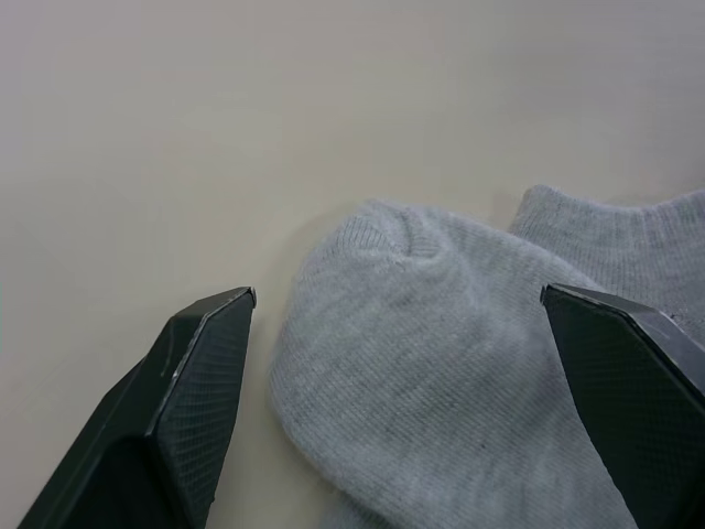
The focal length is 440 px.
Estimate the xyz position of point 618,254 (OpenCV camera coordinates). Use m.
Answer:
(0.076, -0.003, 0.122)

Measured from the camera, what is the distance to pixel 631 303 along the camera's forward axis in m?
0.078

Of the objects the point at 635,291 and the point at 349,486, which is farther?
the point at 635,291

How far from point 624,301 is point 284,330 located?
6.9cm

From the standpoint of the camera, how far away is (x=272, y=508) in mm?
84

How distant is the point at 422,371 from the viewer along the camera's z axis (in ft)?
0.293

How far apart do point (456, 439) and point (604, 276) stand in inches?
2.65

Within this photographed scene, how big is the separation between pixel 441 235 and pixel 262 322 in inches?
1.90

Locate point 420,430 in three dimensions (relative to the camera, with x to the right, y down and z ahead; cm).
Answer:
(1.3, 3.3, 8.6)

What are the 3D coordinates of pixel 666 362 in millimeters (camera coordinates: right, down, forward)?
(47, 15, 63)

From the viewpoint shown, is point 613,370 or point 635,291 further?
point 635,291

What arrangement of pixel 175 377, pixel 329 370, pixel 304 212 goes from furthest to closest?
pixel 304 212
pixel 329 370
pixel 175 377

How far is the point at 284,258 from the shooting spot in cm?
11.3

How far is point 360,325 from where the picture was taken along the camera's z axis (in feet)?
0.303

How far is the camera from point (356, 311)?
9.4 cm

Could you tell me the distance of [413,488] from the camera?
80 mm

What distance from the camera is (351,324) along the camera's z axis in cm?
9.3

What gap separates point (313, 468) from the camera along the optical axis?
0.087 metres

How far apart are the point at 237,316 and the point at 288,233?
1.56 inches

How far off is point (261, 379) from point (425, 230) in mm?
52

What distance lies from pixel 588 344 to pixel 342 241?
0.056m

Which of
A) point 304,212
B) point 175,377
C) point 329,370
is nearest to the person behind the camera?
point 175,377

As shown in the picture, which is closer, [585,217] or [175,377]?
[175,377]
